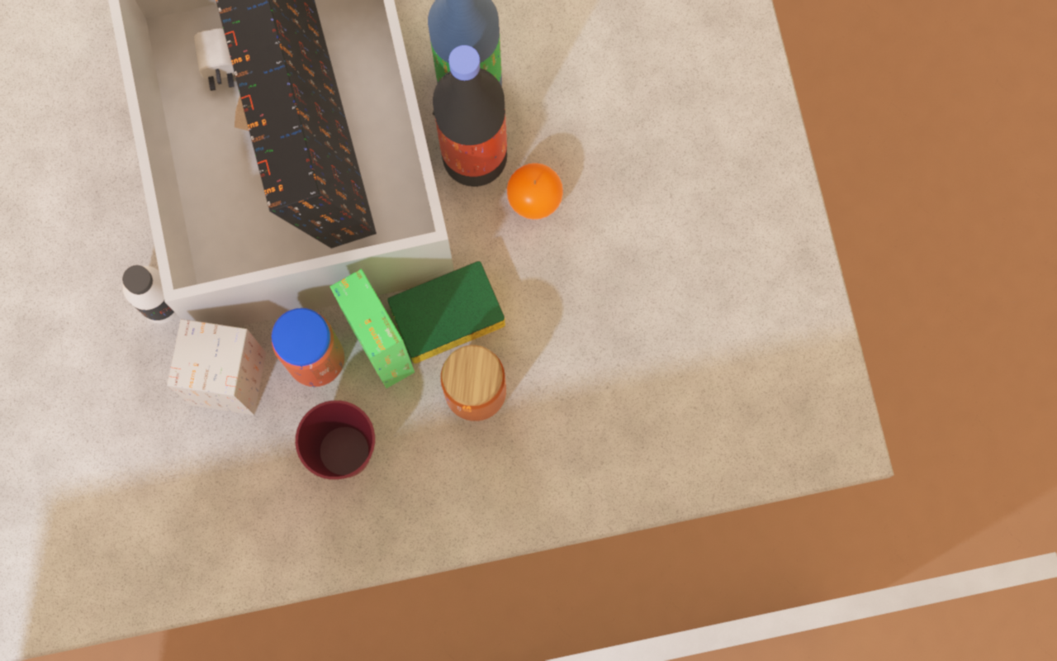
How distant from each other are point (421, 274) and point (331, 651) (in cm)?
85.7

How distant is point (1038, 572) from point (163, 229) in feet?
3.068

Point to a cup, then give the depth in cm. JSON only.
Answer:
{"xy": [335, 439], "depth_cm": 183.8}

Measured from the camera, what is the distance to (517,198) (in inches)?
72.80

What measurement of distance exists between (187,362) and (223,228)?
22.1 centimetres

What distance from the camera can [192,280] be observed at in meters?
1.851

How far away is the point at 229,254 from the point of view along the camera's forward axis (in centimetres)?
188.4

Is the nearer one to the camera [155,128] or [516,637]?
[155,128]

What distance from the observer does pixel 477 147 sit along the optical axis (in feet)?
5.795

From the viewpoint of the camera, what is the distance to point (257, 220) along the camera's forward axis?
1893mm

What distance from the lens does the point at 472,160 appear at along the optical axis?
1808 mm

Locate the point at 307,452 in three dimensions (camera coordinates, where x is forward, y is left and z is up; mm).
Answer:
(1782, 239, -132)

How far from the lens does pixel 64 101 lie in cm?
192.7

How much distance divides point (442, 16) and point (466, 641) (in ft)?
3.608

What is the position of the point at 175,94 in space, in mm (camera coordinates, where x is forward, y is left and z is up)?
(1925, 413, 276)

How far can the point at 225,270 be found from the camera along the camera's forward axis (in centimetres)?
188.0

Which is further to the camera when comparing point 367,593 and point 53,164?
point 367,593
